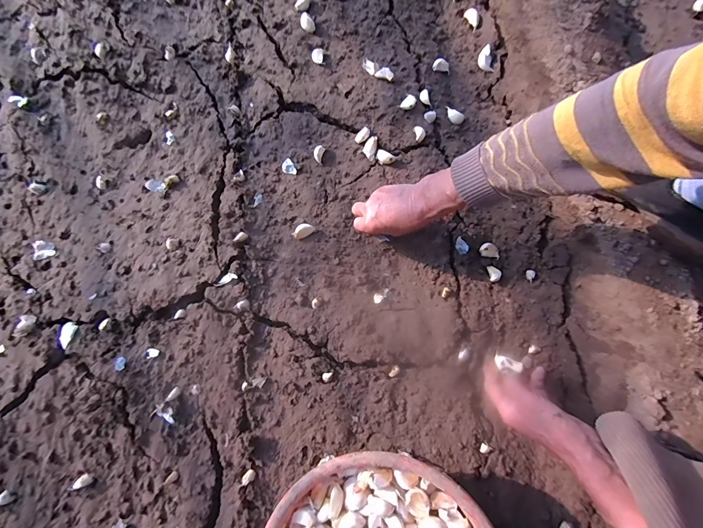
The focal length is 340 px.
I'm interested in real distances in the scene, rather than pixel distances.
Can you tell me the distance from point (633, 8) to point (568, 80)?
0.339 m

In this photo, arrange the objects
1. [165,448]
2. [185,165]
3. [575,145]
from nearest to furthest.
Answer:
[575,145]
[165,448]
[185,165]

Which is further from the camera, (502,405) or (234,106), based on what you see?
(234,106)

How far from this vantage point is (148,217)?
1.794 feet

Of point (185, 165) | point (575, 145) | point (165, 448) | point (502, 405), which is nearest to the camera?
point (575, 145)

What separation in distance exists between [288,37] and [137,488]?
0.787m

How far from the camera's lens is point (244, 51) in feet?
2.029

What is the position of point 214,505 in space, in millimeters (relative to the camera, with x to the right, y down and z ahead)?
(-196, 345, 478)

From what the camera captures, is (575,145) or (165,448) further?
(165,448)

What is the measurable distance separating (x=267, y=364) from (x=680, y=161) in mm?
509

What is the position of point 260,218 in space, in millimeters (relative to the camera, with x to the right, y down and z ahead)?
(-150, -75, 553)

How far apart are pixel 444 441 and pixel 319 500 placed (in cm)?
19.2

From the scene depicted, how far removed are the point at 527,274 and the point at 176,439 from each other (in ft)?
1.922

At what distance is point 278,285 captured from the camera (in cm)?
52.8

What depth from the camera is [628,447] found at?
30.8 centimetres

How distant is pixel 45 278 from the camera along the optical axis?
0.522 meters

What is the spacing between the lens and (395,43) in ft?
2.089

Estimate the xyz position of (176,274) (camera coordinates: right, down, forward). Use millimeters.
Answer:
(-269, 16, 516)

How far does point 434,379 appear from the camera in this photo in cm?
50.3

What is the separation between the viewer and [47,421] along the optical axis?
48.1 centimetres

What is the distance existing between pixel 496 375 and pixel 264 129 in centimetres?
53.0

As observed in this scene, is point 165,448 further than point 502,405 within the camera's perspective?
Yes

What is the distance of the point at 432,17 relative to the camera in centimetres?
65.4
